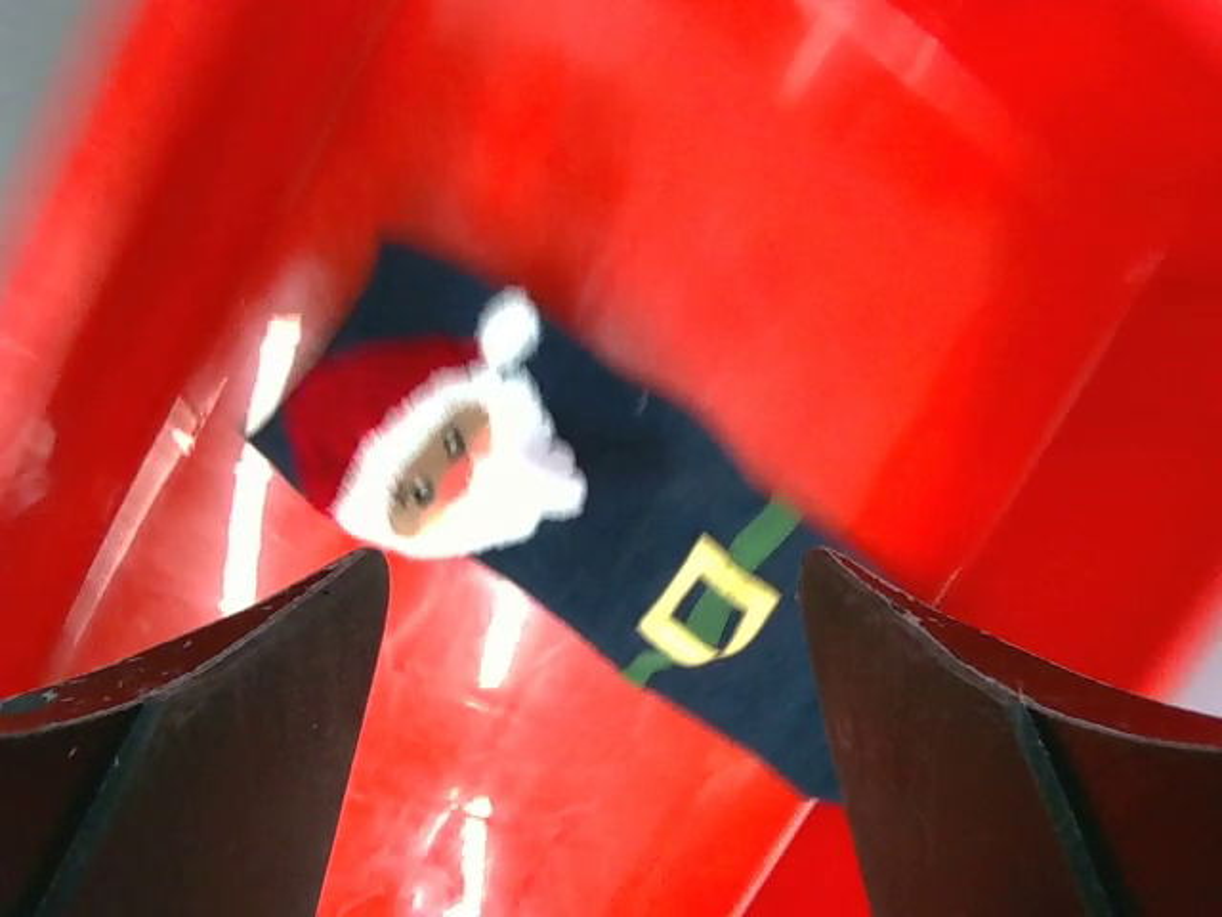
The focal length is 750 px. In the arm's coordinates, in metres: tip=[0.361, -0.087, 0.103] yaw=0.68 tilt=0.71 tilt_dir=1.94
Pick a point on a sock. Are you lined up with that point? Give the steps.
Sock: at (631, 501)
Going straight down, the gripper lands at: (537, 492)
Offset right in the image ≈ 0.029 m
Offset up in the image ≈ -0.007 m
Image right, in the arm's axes = (cos(yaw), sin(yaw)) = (cos(0.68), sin(0.68)) = (0.778, 0.629)
Image up, in the arm's axes = (-sin(yaw), cos(yaw)) = (-0.629, 0.778)
Move = offset right × image right + offset up × image up = 0.029 × (0.778, 0.629) + (-0.007) × (-0.629, 0.778) = (0.027, 0.013) m
New position = tip + move = (0.361, -0.087) + (0.027, 0.013) = (0.388, -0.074) m
Length of the move = √(0.027² + 0.013²) = 0.030 m
Lined up (within 0.02 m)? 0.030 ≥ 0.02, so no
